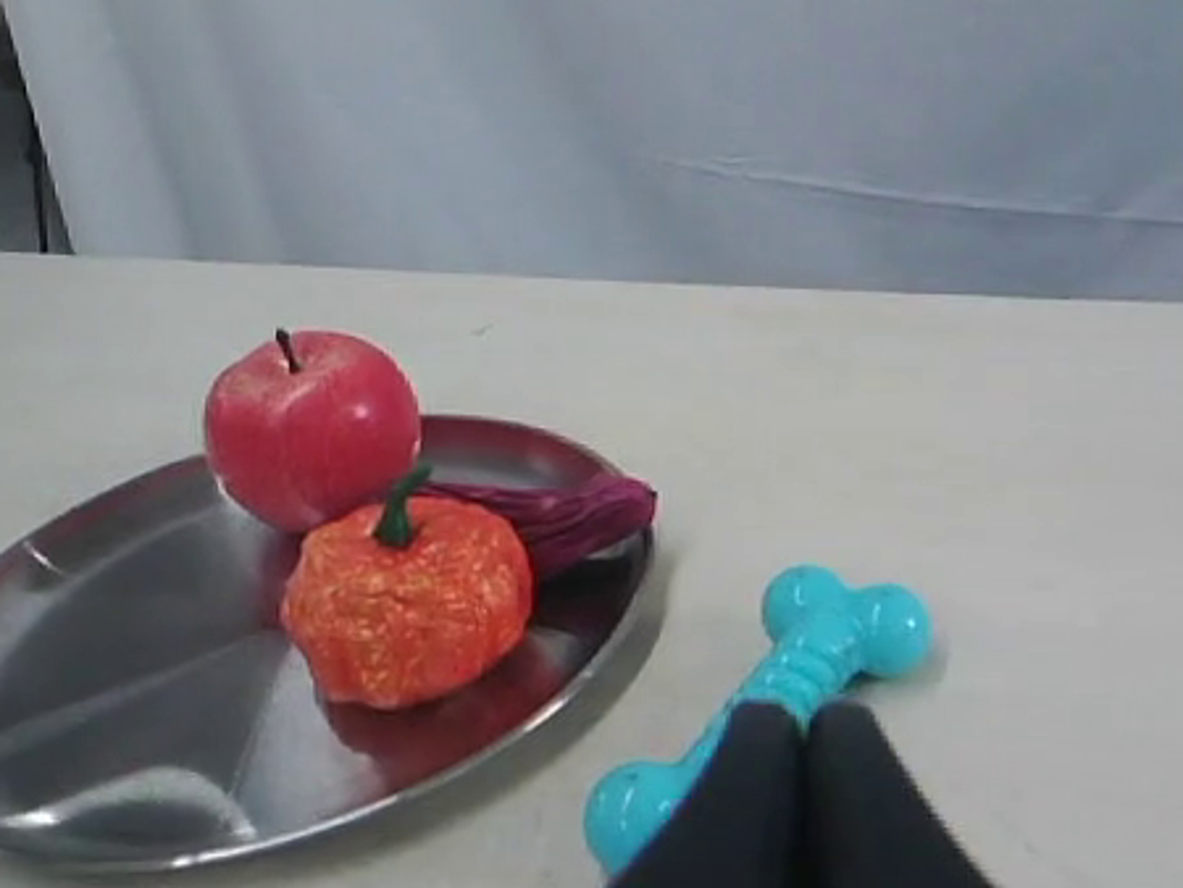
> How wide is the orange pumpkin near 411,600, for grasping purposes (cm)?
The width across the orange pumpkin near 411,600 works out to 7.8 centimetres.
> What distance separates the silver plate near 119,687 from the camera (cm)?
Along the camera's viewing axis, the silver plate near 119,687 is 45.1 centimetres out.
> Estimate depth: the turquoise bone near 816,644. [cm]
From the viewpoint of this photo, the turquoise bone near 816,644 is 40.7 centimetres away.
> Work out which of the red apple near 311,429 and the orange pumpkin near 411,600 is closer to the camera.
The red apple near 311,429 and the orange pumpkin near 411,600 differ in depth, and the closer of them is the orange pumpkin.
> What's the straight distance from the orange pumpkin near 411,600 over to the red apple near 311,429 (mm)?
Between the orange pumpkin near 411,600 and the red apple near 311,429, the distance is 115 millimetres.
